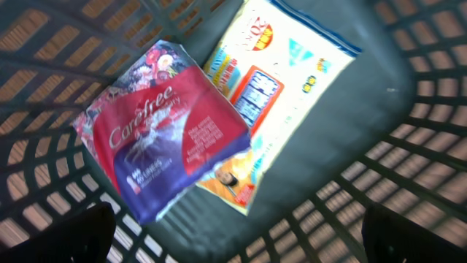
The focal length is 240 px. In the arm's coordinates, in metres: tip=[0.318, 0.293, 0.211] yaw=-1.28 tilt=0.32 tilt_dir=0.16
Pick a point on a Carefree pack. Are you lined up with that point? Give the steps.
Carefree pack: pixel (164, 128)
Spot straight below the gripper: (228, 154)
Offset right in the picture: about -0.055 m
Offset up in the picture: about 0.022 m
Picture right, in the arm's axes = (cos(yaw), sin(yaw)) = (cos(-1.28), sin(-1.28)) = (0.287, -0.958)
Picture up, in the arm's axes = (-sin(yaw), cos(yaw)) = (0.958, 0.287)
Move = offset right * picture right + offset up * picture up = -0.055 * (0.287, -0.958) + 0.022 * (0.958, 0.287) = (0.005, 0.059) m
Target = tip + move = (0.318, 0.293) + (0.005, 0.059) = (0.323, 0.352) m
Distance to move = sqrt(0.005^2 + 0.059^2) = 0.059 m
Lined up (within 0.02 m)? 0.059 >= 0.02, so no
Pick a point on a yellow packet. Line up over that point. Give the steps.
Yellow packet: pixel (292, 80)
Spot straight below the gripper: (228, 154)
Offset right in the picture: about 0.068 m
Offset up in the picture: about 0.066 m
Picture right, in the arm's axes = (cos(yaw), sin(yaw)) = (cos(-1.28), sin(-1.28)) = (0.287, -0.958)
Picture up, in the arm's axes = (-sin(yaw), cos(yaw)) = (0.958, 0.287)
Move = offset right * picture right + offset up * picture up = 0.068 * (0.287, -0.958) + 0.066 * (0.958, 0.287) = (0.083, -0.046) m
Target = tip + move = (0.318, 0.293) + (0.083, -0.046) = (0.401, 0.247) m
Distance to move = sqrt(0.083^2 + (-0.046)^2) = 0.095 m
Lined up to begin with (within 0.02 m)? 0.095 >= 0.02, so no
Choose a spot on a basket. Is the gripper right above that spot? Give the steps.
Basket: pixel (408, 87)
Spot straight below the gripper: (228, 154)
Offset right in the picture: about 0.210 m
Offset up in the picture: about 0.062 m
Picture right, in the arm's axes = (cos(yaw), sin(yaw)) = (cos(-1.28), sin(-1.28)) = (0.287, -0.958)
Picture up, in the arm's axes = (-sin(yaw), cos(yaw)) = (0.958, 0.287)
Move = offset right * picture right + offset up * picture up = 0.210 * (0.287, -0.958) + 0.062 * (0.958, 0.287) = (0.120, -0.183) m
Target = tip + move = (0.318, 0.293) + (0.120, -0.183) = (0.438, 0.110) m
Distance to move = sqrt(0.120^2 + (-0.183)^2) = 0.219 m
Lined up (within 0.02 m)? 0.219 >= 0.02, so no
